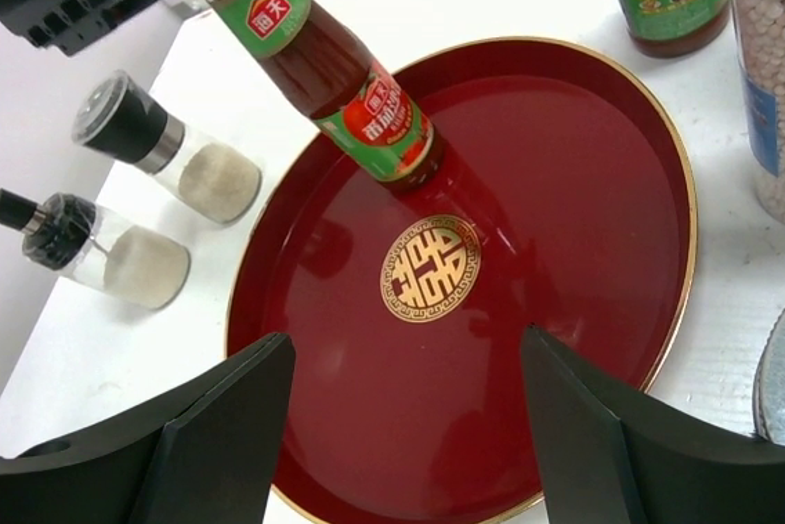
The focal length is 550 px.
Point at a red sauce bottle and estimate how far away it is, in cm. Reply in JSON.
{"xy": [336, 78], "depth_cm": 28.3}
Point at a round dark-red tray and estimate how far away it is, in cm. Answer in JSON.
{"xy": [532, 281], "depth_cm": 28.7}
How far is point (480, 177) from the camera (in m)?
0.335
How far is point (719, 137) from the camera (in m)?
0.266
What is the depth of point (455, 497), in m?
0.262
